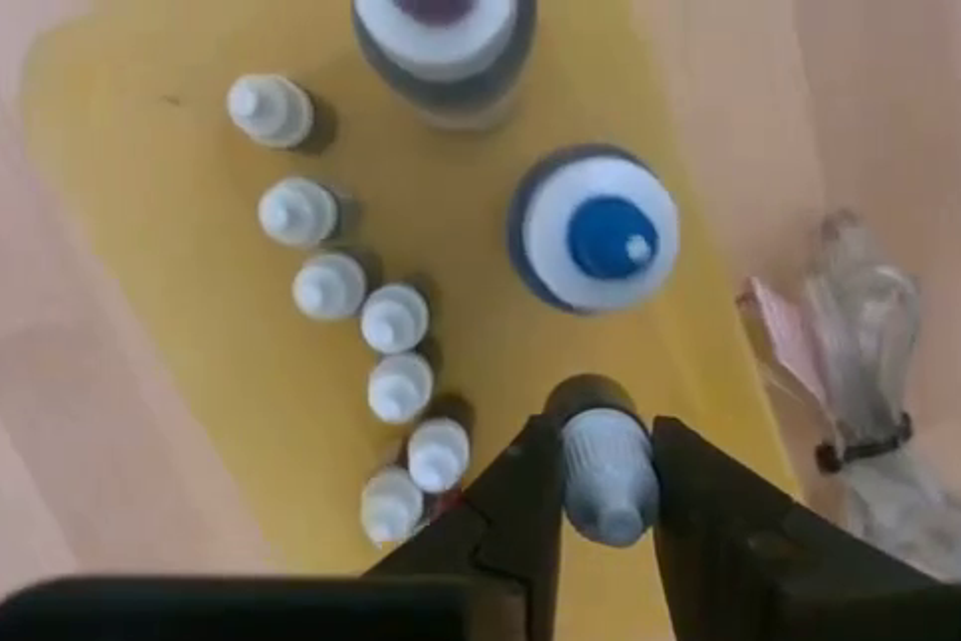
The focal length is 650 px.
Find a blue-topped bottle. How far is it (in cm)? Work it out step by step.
Position in the image: (591, 231)
Edge pixels: (593, 146), (593, 311)
Size in pixels = 311 - 146 = 165 px
Real size: about 3.0 cm
Distance = focal length * real size / size in pixels = 650 * 3.0 / 165 = 11.8 cm
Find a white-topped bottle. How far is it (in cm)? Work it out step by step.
Position in the image: (396, 311)
Edge pixels: (394, 283), (394, 353)
Size in pixels = 353 - 283 = 70 px
Real size: about 2.0 cm
Distance = focal length * real size / size in pixels = 650 * 2.0 / 70 = 18.6 cm
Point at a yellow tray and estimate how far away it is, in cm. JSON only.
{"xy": [158, 172], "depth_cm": 20.1}
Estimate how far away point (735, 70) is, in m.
0.209
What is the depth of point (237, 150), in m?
0.202
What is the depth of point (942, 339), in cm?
23.4
